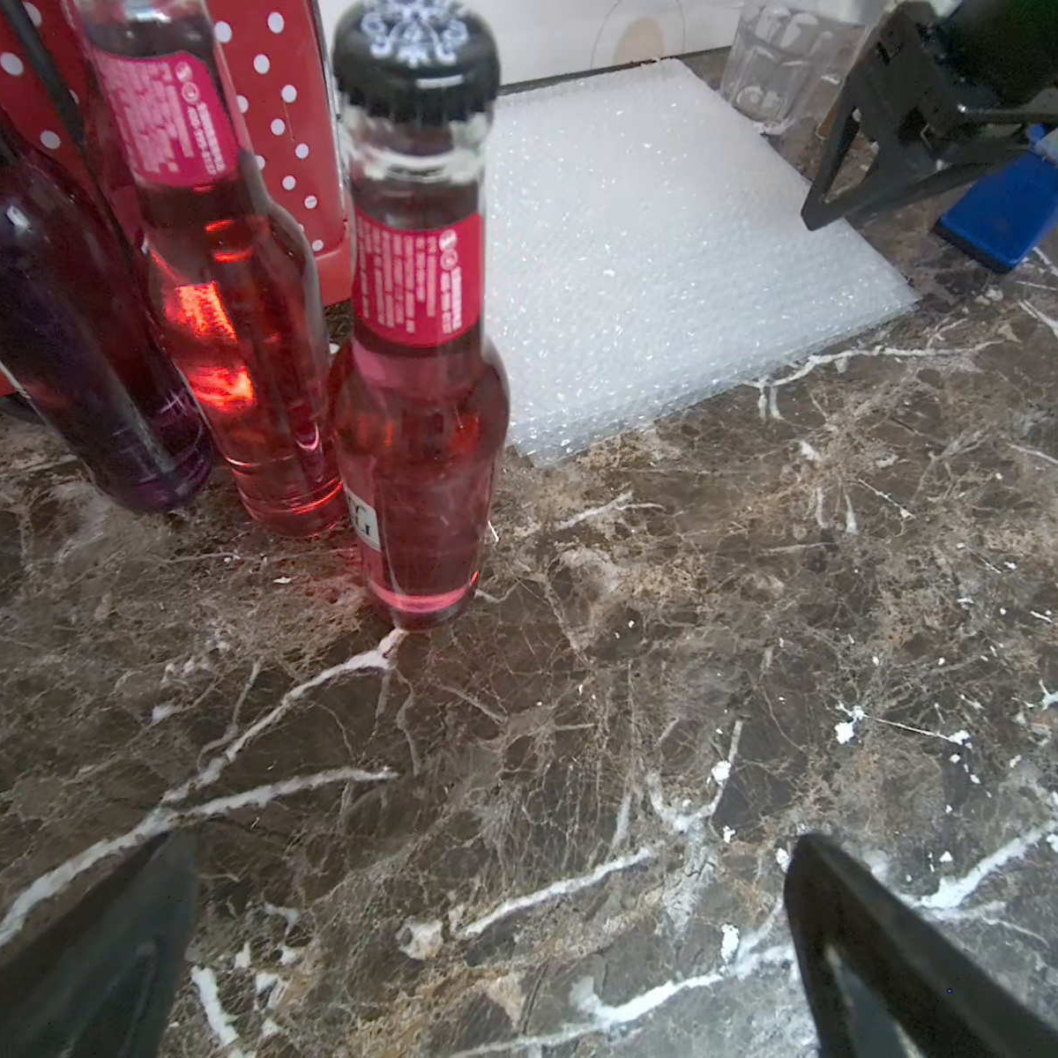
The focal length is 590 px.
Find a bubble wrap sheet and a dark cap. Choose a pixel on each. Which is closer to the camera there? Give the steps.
Bubble wrap sheet: at (666, 284), depth: about 38.2 cm
Dark cap: at (413, 49), depth: about 9.2 cm
Depths: 9.2 < 38.2
Closer: dark cap
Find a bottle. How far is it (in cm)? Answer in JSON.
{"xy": [7, 236], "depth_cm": 17.2}
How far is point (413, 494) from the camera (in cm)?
17.1
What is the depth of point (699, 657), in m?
0.28
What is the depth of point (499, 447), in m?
0.17
